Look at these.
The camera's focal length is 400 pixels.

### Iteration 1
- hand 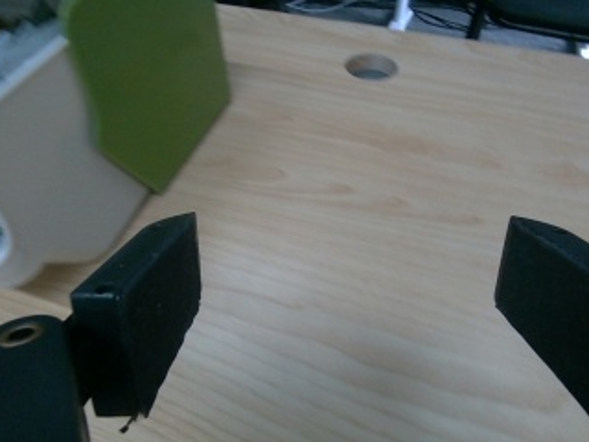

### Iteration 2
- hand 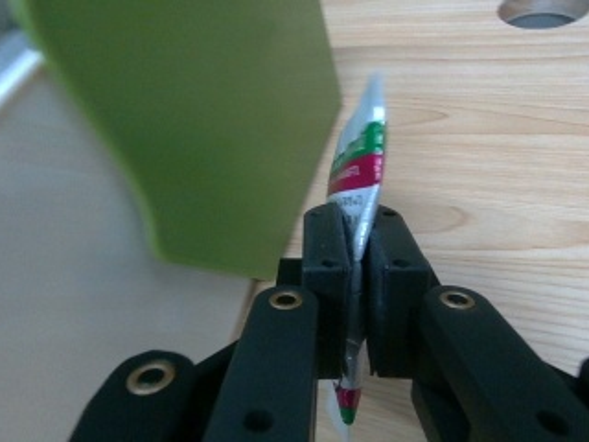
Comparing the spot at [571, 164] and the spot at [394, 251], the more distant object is the spot at [571, 164].
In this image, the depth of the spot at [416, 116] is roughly 207 millimeters.
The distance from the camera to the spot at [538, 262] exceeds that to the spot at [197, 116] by 32 millimeters.
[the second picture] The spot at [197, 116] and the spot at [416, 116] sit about 135 millimeters from each other.
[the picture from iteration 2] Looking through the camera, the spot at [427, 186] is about 177 millimeters away.
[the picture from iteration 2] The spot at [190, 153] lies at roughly 110 millimeters from the camera.
